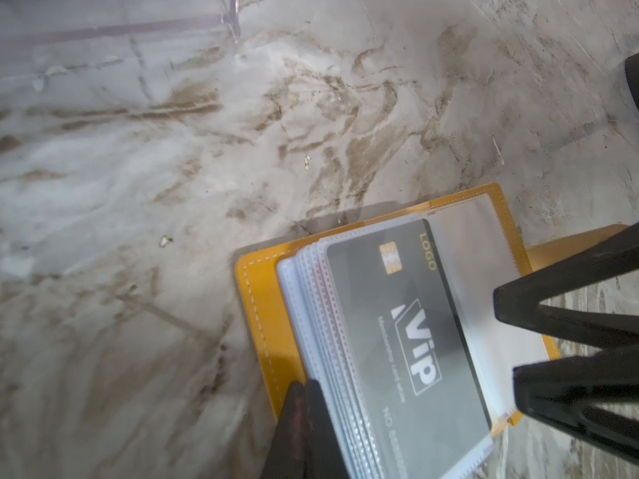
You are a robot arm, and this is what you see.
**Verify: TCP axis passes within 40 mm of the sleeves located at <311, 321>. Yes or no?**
yes

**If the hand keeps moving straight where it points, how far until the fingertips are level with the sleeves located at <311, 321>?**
around 16 mm

